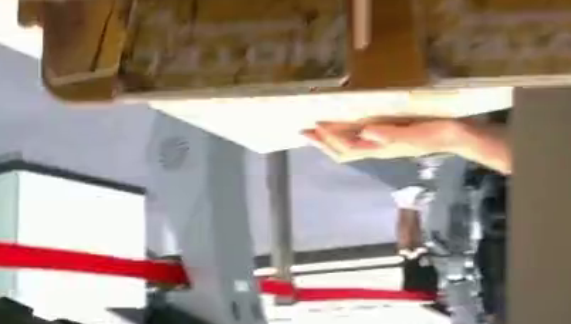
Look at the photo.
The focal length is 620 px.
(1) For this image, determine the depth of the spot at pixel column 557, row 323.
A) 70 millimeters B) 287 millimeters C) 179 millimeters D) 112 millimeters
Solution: B
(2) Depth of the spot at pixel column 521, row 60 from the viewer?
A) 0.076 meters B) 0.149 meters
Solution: B
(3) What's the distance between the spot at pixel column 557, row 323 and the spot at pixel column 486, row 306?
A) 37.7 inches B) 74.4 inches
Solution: B
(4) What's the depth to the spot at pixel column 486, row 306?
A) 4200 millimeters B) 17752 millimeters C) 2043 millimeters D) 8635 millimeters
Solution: C
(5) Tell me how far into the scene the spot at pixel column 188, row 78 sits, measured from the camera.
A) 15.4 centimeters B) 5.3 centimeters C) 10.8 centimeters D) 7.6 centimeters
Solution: A
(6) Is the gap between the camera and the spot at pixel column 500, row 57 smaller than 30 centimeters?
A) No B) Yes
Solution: B
